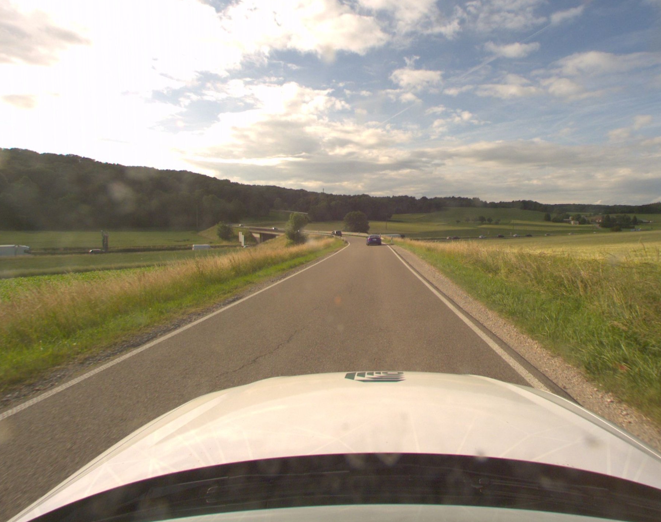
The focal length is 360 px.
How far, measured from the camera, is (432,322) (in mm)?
6192

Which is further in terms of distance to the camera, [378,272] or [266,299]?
[378,272]

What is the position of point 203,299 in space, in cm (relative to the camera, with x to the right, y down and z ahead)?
(-307, 92, 935)

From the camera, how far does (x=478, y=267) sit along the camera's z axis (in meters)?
15.4

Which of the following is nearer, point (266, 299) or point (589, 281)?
point (589, 281)

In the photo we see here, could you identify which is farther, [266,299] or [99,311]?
[266,299]

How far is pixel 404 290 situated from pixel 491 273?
19.0 feet

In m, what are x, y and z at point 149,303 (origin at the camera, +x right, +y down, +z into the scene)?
(-4.36, 0.99, 9.39)

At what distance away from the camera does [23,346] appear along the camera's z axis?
589 centimetres

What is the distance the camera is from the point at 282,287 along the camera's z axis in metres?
11.3

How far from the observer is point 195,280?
11.8 metres

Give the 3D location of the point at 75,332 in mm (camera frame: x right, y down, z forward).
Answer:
(-4245, 1174, 6657)

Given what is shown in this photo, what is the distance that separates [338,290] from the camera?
34.0ft

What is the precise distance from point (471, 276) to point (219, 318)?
8582 millimetres

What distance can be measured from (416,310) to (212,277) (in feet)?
25.4

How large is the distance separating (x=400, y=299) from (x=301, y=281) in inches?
193

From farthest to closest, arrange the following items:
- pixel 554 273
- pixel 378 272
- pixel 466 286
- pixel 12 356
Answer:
pixel 378 272, pixel 466 286, pixel 554 273, pixel 12 356

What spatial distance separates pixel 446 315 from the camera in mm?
6687

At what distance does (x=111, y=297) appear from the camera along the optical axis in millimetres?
8526

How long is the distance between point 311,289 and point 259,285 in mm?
2431

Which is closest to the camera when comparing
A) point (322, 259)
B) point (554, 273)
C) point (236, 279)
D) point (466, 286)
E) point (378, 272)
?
point (554, 273)

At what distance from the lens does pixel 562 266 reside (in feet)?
27.6

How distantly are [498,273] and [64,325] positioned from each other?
468 inches
